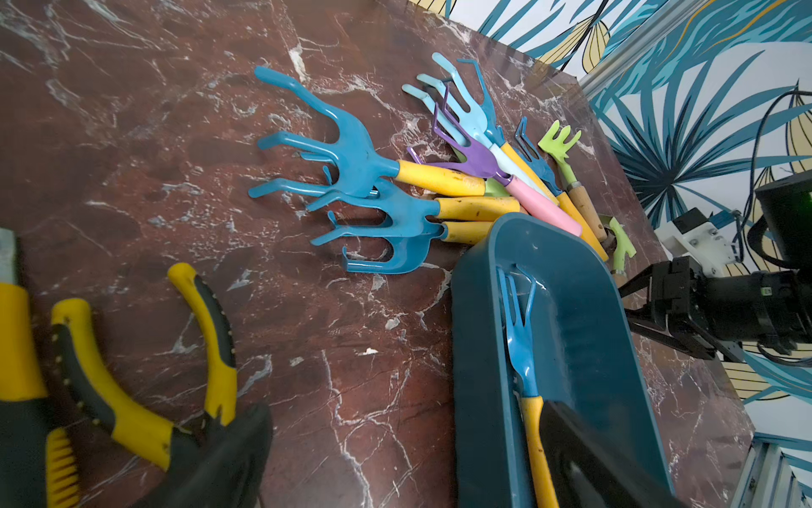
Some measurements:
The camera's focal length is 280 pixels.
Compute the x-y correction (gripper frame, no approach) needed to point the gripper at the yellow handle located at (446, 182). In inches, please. Go 1.6in to the right and 0.8in up.
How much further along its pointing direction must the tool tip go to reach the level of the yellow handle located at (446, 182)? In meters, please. 0.209m.
